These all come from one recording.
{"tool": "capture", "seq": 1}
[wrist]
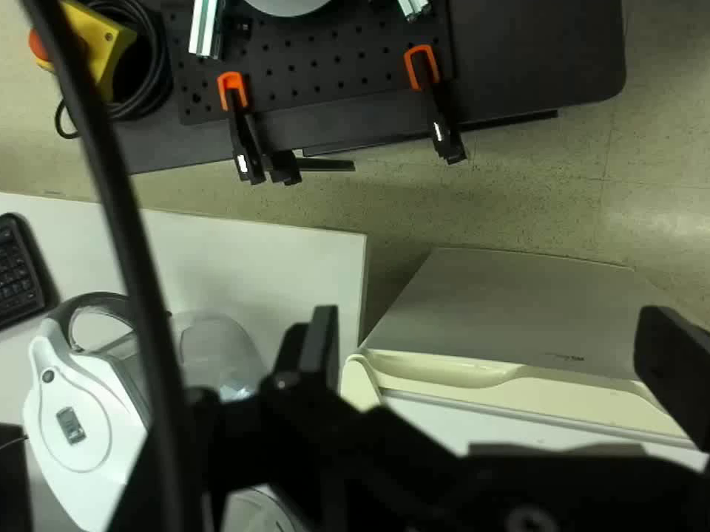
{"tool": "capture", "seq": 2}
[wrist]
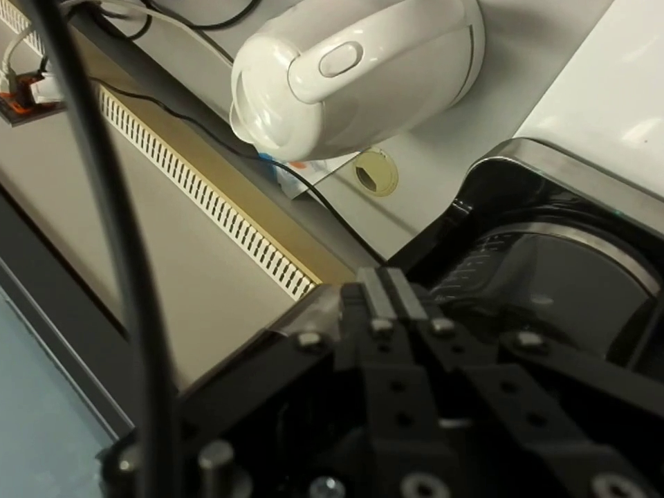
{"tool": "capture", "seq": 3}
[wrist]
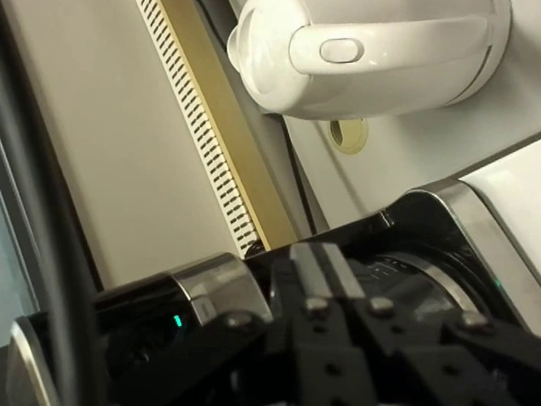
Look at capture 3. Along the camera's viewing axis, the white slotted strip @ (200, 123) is 73 centimetres out.
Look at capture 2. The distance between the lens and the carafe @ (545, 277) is 31 centimetres.
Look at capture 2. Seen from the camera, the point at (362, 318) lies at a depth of 14 centimetres.
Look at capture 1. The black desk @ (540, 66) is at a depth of 52 centimetres.
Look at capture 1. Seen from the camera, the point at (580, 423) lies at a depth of 51 centimetres.
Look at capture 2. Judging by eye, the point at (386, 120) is 44 centimetres from the camera.
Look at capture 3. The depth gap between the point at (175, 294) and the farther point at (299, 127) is 49 centimetres.
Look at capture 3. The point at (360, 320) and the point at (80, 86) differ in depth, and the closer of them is the point at (360, 320).
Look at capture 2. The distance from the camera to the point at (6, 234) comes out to 63 centimetres.
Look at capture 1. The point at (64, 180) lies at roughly 178 centimetres from the camera.
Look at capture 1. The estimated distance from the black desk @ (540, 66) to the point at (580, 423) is 35 centimetres.
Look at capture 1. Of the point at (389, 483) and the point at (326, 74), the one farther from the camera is the point at (326, 74).
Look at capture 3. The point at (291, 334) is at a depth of 12 centimetres.
